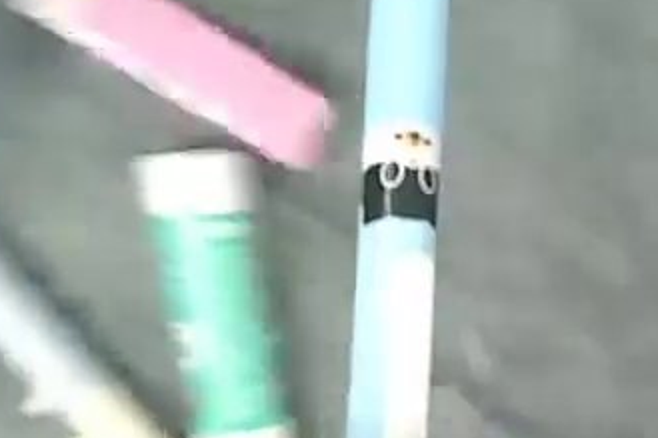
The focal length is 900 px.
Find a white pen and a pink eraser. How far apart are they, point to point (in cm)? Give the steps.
White pen: pixel (19, 327), depth ~ 20.3 cm
Pink eraser: pixel (173, 51), depth ~ 18.8 cm
Difference in the image plane ~ 6.9 cm
Depth difference = 20.3 - 18.8 = 1.5 cm
Distance = sqrt(difference in the image plane**2 + depth difference**2) = sqrt(6.9**2 + 1.5**2) = 7.1 cm
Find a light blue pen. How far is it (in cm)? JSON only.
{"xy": [403, 215], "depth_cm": 13.1}
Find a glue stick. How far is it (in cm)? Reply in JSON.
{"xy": [223, 327], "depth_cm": 19.6}
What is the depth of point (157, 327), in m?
0.210
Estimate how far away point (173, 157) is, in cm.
19.4
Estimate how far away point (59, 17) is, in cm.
18.4
